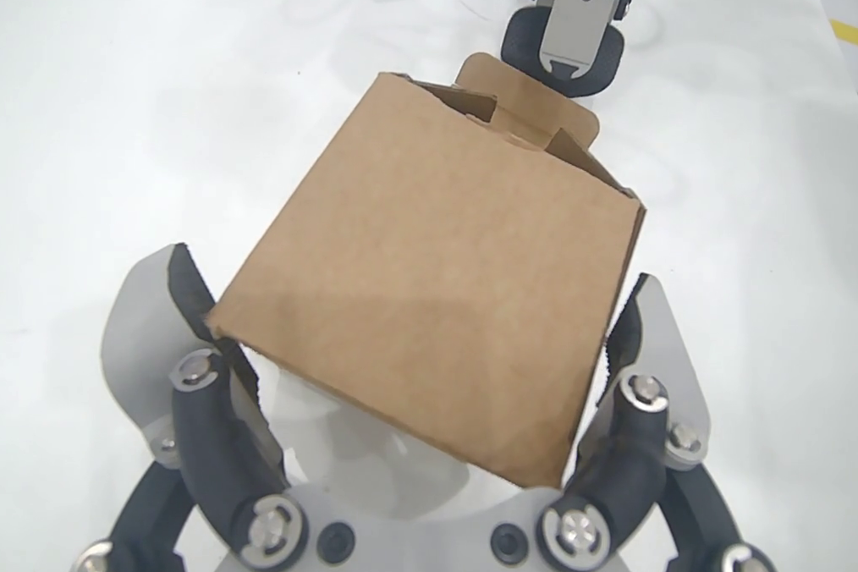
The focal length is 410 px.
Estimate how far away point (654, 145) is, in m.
0.227
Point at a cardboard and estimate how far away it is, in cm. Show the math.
Position in the image: (439, 274)
Endpoints: (309, 172), (607, 325)
Size in pixels = √((607 − 309)² + (325 − 172)²) = 335 px
Actual size ≈ 8.3 cm
Depth = focal length × actual size / size in pixels = 410 × 8.3 / 335 = 10.2 cm
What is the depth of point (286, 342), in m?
0.087
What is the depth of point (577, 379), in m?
0.096
